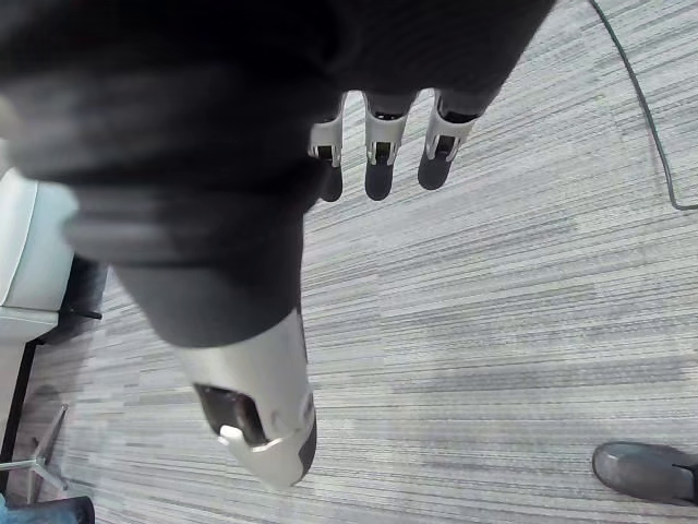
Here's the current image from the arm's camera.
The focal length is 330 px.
Q1. i need the depth for the point at x=425, y=218
Round it. Reply in plain English.
A1. 70 centimeters or so.

Q2. Say how much deeper the point at x=510, y=202 sits than the point at x=651, y=370. Round it. Reply in plain English.
A2. Estimated 16 centimeters.

Q3. Estimate the camera's range to the point at x=599, y=87. Round it. Reply in plain English.
A3. Around 58 centimeters.

Q4. How much more depth does the point at x=617, y=110 have than the point at x=489, y=82? Round it. Reply in plain English.
A4. The point at x=617, y=110 is farther by 48 centimeters.

Q5. From this vantage point, how far off is the point at x=574, y=347? Round it. Reply in plain English.
A5. It's roughly 50 centimeters from the lens.

